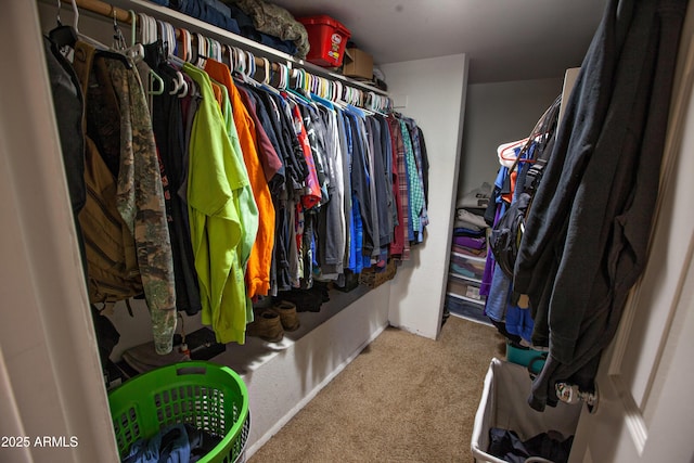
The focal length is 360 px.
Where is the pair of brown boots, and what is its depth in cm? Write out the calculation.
Pixel: (274, 322)
Opposite edges: (247, 334), (295, 312)
Apparent size = √((295 − 247)² + (334 − 312)²) = 53 px
True size ≈ 26.7 cm
Depth = focal length × true size ÷ apparent size = 360 × 26.7 ÷ 53 = 181.4 cm
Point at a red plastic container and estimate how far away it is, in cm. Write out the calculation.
Pixel: (325, 40)
Opposite edges: (316, 16), (335, 66)
Apparent size = √((335 − 316)² + (66 − 16)²) = 53 px
True size ≈ 26.3 cm
Depth = focal length × true size ÷ apparent size = 360 × 26.3 ÷ 53 = 178.6 cm
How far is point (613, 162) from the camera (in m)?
0.88
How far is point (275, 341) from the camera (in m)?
1.83
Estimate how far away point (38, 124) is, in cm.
57.7
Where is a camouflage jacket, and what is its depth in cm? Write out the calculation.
Pixel: (131, 185)
Opposite edges: (88, 44), (159, 352)
Apparent size = √((159 − 88)² + (352 − 44)²) = 316 px
True size ≈ 93.6 cm
Depth = focal length × true size ÷ apparent size = 360 × 93.6 ÷ 316 = 106.6 cm
